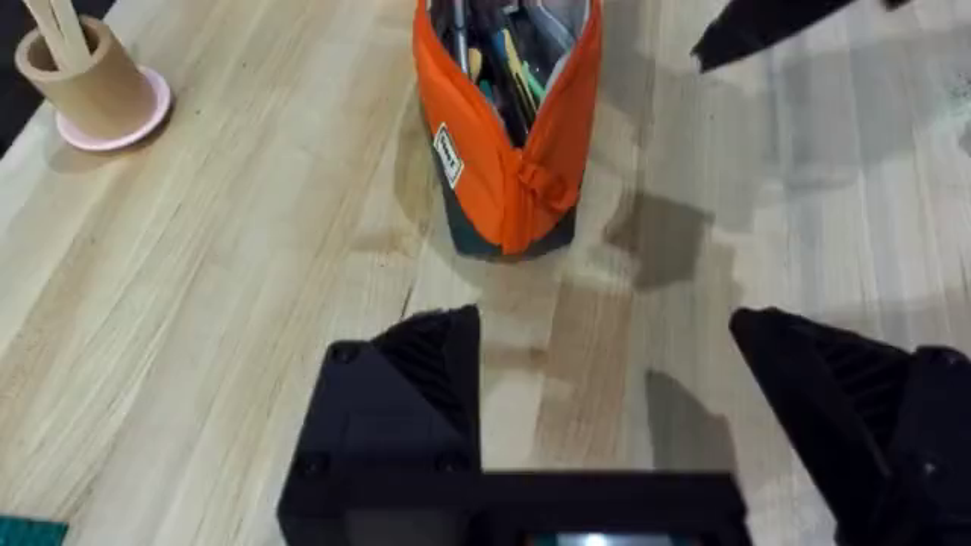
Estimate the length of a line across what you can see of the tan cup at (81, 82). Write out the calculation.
Real span: about 5.9 cm
Endpoints: (56, 108), (121, 44)
Span in pixels = sqrt((121 - 56)^2 + (108 - 44)^2) = 91 px
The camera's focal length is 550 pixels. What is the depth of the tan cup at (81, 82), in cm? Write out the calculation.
Distance from the camera = focal length * real span / span in pixels = 550 * 5.9 / 91 = 35.7 cm
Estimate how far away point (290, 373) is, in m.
0.322
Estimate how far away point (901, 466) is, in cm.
12.4
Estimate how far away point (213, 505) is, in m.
0.291
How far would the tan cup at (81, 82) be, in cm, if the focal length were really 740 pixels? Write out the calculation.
Distance from the camera = focal length * real span / span in pixels = 740 * 5.9 / 91 = 48.0 cm
